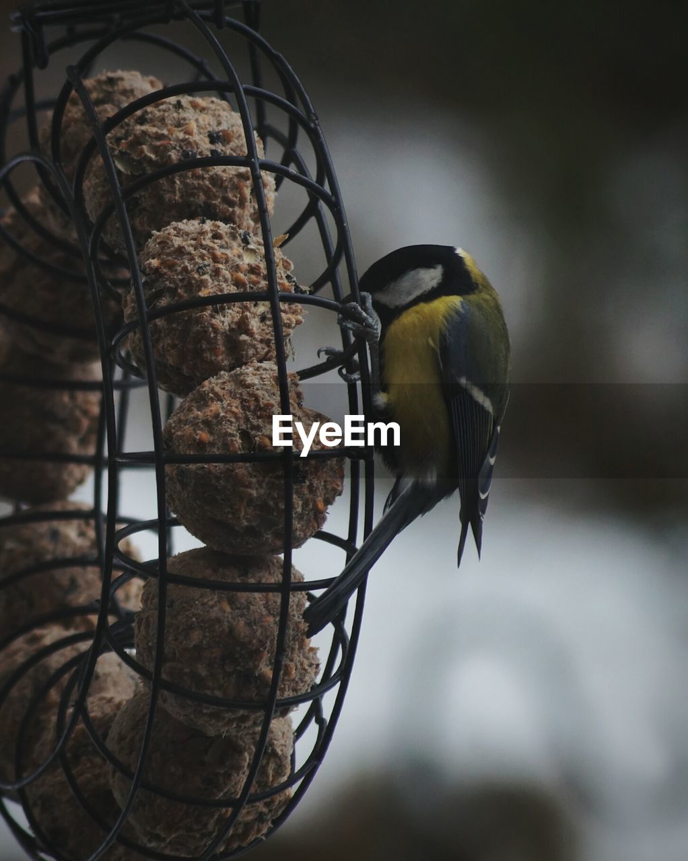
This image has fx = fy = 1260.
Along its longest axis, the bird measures 6 inches.
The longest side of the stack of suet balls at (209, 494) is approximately 8 inches.
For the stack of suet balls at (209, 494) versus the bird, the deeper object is the bird.
